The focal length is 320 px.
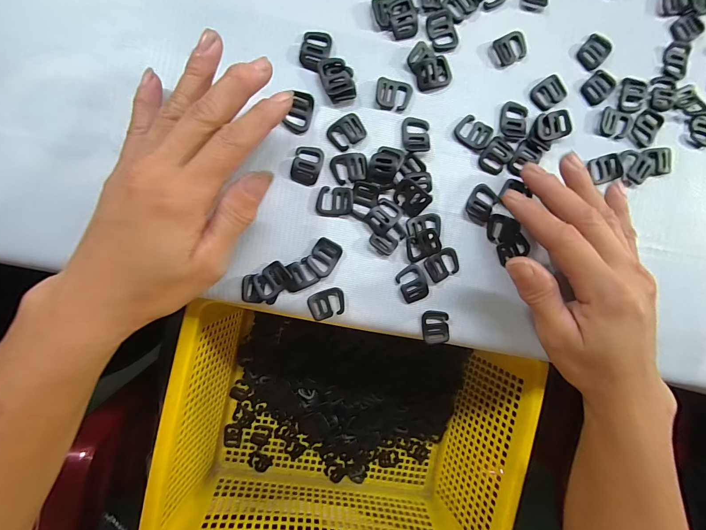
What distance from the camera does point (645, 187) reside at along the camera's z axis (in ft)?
0.745

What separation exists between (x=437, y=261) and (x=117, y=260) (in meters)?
0.180

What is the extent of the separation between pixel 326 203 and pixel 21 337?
6.74 inches

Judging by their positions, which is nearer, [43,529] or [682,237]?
[682,237]

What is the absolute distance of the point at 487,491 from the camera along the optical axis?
0.997ft

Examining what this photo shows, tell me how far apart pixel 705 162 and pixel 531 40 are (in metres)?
0.156

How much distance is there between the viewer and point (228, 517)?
29.6 cm

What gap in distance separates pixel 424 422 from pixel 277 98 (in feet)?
1.150

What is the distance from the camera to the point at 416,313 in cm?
21.6

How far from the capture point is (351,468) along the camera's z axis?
1.192ft

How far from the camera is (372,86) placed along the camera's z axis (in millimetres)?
211

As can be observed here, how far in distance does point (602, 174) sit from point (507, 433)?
233 millimetres

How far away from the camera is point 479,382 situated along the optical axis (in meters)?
0.344

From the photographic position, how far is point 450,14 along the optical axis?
212mm

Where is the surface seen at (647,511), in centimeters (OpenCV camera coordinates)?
(17.6, 14.7, 19.1)

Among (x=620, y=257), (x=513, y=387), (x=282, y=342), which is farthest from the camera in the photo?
(x=282, y=342)

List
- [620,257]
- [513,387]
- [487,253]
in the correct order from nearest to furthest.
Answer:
[620,257] < [487,253] < [513,387]

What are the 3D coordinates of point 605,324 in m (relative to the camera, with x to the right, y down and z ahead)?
(0.134, 0.032, 0.171)

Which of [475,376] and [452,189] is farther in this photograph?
[475,376]

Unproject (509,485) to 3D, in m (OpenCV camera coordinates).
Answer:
(0.139, 0.197, 0.287)

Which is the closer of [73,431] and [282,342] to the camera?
[73,431]

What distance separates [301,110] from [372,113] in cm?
4.6

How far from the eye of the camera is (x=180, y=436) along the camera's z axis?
0.850ft
